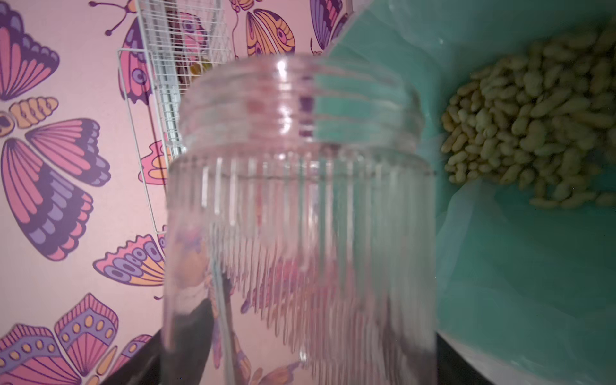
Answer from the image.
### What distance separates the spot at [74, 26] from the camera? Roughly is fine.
33 cm

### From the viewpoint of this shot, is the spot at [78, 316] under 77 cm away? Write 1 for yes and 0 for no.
1

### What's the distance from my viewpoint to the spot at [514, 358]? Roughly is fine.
11 cm

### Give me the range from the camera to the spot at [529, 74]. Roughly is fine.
24 cm

